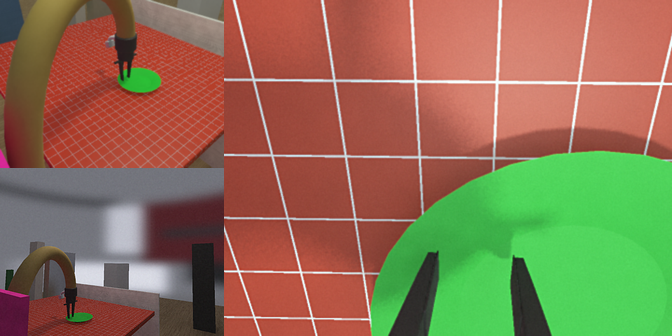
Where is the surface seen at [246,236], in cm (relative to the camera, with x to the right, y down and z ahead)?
(-8.4, 2.8, 14.3)

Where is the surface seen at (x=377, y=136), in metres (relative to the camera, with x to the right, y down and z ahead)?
(-0.025, -0.011, 0.121)

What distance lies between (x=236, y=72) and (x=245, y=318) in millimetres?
117

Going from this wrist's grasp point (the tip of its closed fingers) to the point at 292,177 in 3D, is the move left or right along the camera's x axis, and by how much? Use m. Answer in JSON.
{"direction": "left", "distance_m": 0.069}

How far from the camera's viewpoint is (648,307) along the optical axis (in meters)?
0.139

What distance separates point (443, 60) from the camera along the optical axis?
0.109 meters

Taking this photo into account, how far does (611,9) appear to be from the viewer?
9.9 cm

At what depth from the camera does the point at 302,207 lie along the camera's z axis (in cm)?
13.5

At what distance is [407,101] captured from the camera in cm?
11.5

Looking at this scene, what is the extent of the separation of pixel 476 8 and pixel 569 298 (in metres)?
0.121

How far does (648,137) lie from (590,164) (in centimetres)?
3.0

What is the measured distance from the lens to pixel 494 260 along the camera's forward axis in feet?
0.442

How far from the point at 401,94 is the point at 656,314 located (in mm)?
143

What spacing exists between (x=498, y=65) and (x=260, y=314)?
0.513 feet

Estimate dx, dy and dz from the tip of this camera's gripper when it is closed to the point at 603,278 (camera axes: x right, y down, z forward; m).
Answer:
(0.055, 0.010, 0.013)

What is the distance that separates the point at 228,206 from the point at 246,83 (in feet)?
0.171

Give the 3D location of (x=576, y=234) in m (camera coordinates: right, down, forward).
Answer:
(0.051, 0.026, 0.127)

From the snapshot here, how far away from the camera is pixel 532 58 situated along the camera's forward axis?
106 millimetres

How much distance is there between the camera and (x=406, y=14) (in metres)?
0.104

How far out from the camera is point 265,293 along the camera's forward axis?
0.155 m
